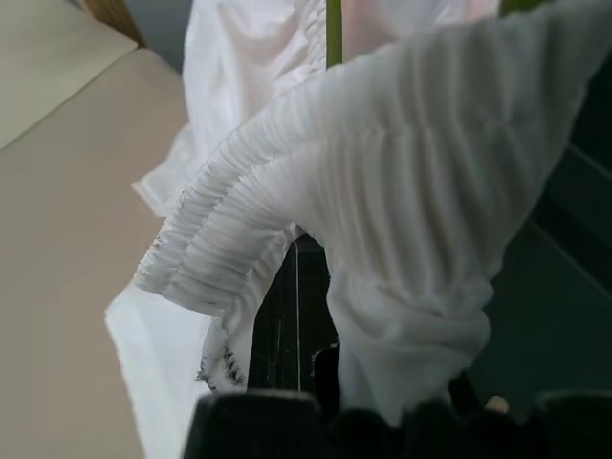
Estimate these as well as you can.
> Checking: how far is the spot at (483, 266) from the spot at (573, 60)? Use cm. Leave out the unit.
3.8
> Estimate, in the real 3D scene, the distance from the spot at (443, 204) to the spot at (207, 264). Use cm. Leave out the unit.
6.0
> Which of the two, the spot at (434, 419) or the spot at (483, 266), is further from the camera?
spot at (483, 266)
> How far does the camera sit from the spot at (443, 204)? Use cm. Leave out the unit.
6.7
> Tell me: the spot at (415, 266) or the spot at (207, 264), which is nearer the camera?
spot at (415, 266)
> Say whether the spot at (452, 259) is located less than 5 cm from the camera that shot this.
Nope
> What's the z-distance of the spot at (573, 60) from the camera? Use cm. Leave out the unit.
6.0
